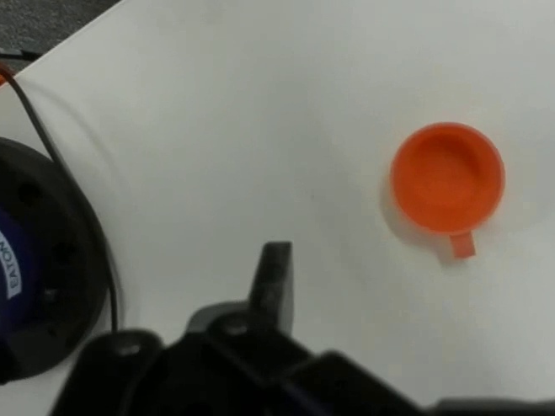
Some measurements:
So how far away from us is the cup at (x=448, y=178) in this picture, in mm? 344mm
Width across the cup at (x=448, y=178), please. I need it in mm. 61mm
